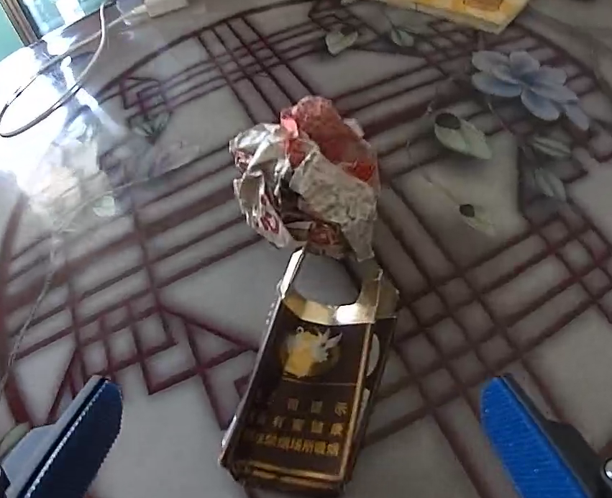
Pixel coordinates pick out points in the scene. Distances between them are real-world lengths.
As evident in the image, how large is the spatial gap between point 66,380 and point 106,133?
185 mm

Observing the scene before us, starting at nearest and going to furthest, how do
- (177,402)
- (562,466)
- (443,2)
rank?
(562,466) → (177,402) → (443,2)

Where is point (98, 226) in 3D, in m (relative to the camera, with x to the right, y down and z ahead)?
(-0.123, -0.014, 0.243)

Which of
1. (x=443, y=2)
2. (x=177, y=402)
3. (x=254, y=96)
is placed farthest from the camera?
(x=443, y=2)

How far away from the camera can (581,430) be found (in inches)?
5.57

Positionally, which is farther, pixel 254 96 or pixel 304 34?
pixel 304 34

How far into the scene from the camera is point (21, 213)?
10.44 inches

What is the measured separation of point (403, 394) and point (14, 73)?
1.736 ft

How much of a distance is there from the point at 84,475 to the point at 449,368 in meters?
0.138

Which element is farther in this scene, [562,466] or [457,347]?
[457,347]

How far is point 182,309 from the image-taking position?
203 millimetres

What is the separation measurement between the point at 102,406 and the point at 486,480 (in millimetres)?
135

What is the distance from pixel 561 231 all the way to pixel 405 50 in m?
0.175

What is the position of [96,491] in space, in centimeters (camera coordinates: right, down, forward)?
(-9.2, 10.6, 15.8)

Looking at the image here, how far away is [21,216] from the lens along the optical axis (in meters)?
0.264

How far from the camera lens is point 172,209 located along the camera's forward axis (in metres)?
0.240

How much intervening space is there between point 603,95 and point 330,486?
0.291 meters

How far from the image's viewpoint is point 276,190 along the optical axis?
0.158 metres

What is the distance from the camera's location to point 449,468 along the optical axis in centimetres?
14.6

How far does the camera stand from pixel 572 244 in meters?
0.187

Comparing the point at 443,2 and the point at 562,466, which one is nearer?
the point at 562,466

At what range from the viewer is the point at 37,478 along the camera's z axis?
0.064 m

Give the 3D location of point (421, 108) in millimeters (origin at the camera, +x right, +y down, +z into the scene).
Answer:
(70, -85, 254)
